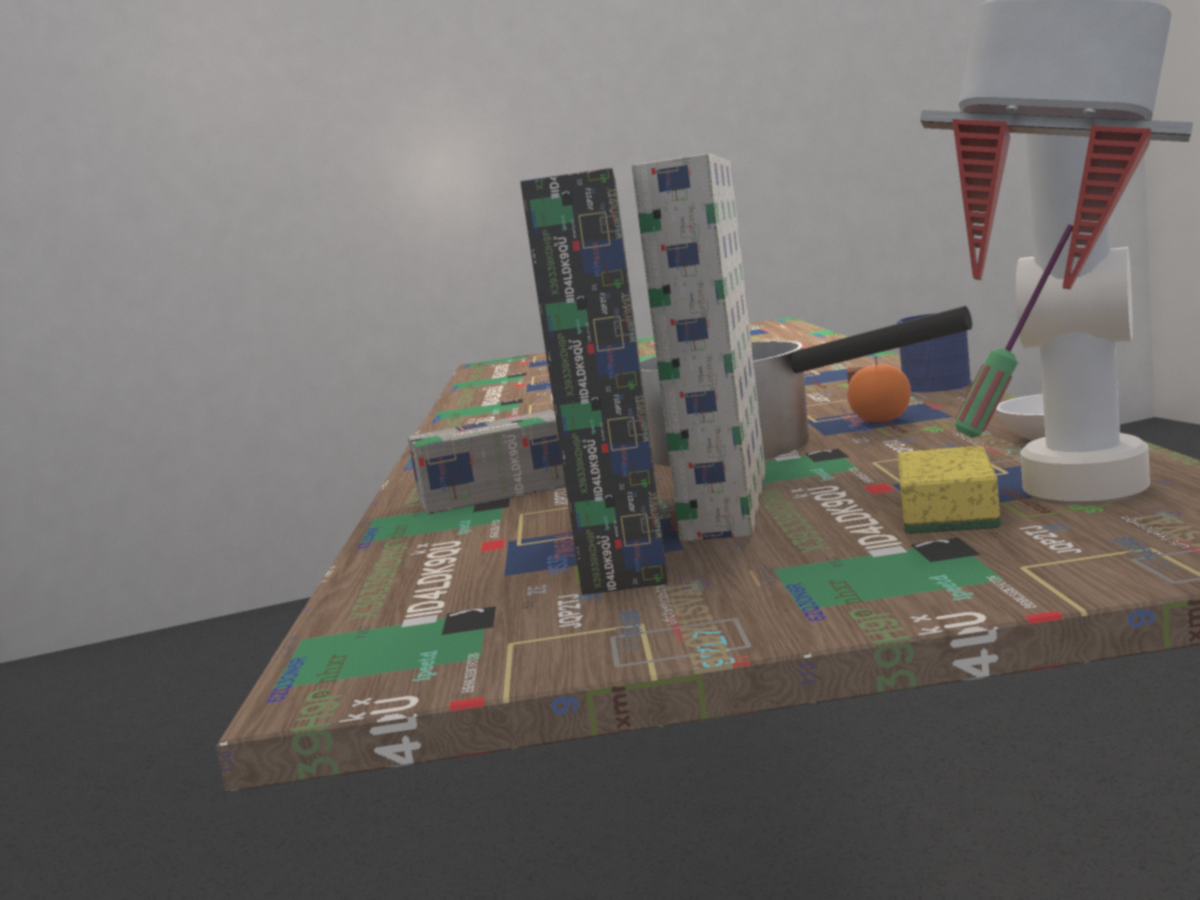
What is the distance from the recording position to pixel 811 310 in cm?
433.9

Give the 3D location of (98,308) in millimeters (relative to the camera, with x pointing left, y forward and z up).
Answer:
(1633, 3648, 461)

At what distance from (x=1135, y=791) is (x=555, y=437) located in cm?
156.6

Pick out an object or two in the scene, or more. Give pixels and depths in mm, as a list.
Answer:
- mug (936, 362): 1272 mm
- sponge (948, 490): 768 mm

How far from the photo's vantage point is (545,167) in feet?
13.04

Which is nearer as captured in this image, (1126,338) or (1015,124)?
(1015,124)

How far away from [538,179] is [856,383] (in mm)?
548

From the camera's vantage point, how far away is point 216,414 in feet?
12.46

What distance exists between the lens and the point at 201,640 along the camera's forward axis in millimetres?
3672

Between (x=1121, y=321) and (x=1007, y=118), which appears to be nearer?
(x=1007, y=118)

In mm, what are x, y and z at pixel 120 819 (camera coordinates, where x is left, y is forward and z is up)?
(1073, 2509, -827)

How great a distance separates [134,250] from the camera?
11.978ft

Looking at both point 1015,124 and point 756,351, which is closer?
point 1015,124

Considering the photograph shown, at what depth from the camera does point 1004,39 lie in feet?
1.73

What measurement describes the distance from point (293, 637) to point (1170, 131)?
1.927 feet

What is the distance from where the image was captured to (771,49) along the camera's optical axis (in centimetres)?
413.4

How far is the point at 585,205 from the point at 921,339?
1.406 ft

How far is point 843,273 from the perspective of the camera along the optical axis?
435.2 cm
